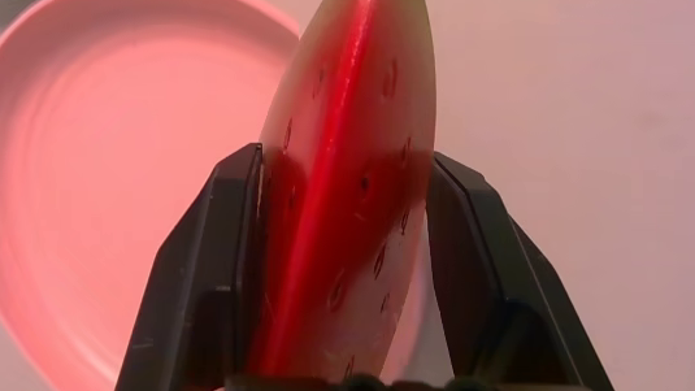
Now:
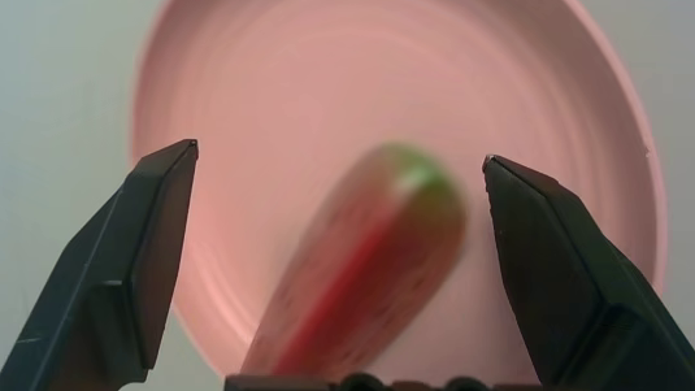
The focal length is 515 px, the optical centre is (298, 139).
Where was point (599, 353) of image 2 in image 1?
on the gripper
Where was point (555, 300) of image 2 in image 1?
on the gripper
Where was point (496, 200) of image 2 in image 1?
on the gripper
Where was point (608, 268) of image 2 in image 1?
on the gripper
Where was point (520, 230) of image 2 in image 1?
on the gripper
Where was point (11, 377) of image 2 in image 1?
on the gripper
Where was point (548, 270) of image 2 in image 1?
on the gripper
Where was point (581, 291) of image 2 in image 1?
on the gripper
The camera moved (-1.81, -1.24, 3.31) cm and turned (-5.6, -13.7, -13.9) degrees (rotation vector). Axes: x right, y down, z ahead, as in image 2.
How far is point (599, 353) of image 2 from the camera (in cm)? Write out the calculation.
In image 1: it moves with the camera, so can't triangulate
Depth by eye ≈ 8.0 cm
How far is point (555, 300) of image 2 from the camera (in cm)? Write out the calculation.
In image 1: it moves with the camera, so can't triangulate
Depth by eye ≈ 9.0 cm
